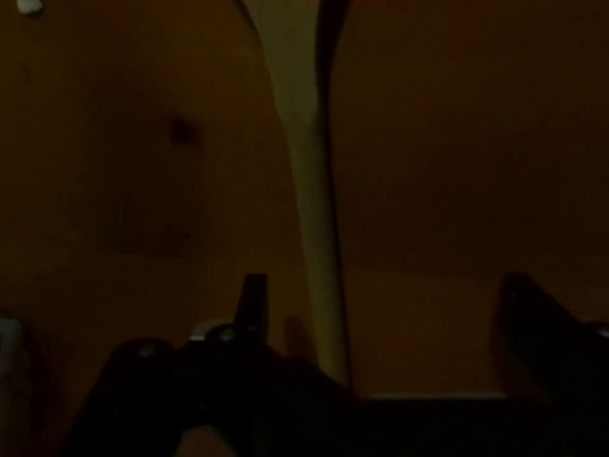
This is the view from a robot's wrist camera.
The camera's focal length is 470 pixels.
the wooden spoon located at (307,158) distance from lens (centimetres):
15.5
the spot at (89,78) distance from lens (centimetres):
16.2
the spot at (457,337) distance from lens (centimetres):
18.6
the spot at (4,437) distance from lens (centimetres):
20.9
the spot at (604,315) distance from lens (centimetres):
17.3
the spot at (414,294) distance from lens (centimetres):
18.1
